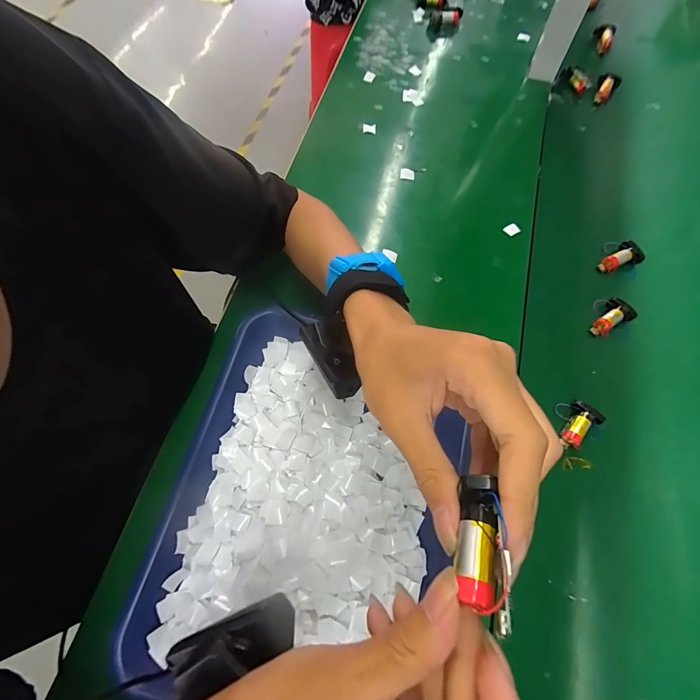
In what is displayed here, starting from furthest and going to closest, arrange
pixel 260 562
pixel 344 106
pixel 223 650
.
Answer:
pixel 344 106, pixel 260 562, pixel 223 650

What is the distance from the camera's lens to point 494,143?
0.546 metres

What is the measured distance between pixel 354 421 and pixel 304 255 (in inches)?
6.86

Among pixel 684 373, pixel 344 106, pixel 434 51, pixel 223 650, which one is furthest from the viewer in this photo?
pixel 434 51

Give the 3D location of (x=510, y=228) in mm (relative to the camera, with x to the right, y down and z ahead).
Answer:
(213, -161, 479)

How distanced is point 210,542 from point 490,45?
85.3 cm

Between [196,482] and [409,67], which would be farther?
[409,67]

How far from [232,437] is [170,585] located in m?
0.129

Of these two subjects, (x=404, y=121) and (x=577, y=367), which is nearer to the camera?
(x=577, y=367)

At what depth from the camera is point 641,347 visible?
1.391ft

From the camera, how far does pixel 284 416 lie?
36.3 centimetres

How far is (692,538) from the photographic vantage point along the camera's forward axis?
33.9 cm

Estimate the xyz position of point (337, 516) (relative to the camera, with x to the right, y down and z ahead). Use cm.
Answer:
(-1.2, 15.4, 33.1)

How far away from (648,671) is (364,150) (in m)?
0.651

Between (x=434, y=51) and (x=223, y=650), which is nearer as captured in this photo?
(x=223, y=650)

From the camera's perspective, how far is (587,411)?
373mm

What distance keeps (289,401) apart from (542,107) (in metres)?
0.603

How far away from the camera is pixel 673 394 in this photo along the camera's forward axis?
40.5 cm

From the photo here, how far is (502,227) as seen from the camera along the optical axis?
478 millimetres

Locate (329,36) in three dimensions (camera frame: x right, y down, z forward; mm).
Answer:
(-68, -1068, 1226)

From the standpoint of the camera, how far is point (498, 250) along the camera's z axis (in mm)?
465

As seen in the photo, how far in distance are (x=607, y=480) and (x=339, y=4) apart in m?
1.314

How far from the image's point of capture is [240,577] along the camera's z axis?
0.314 m
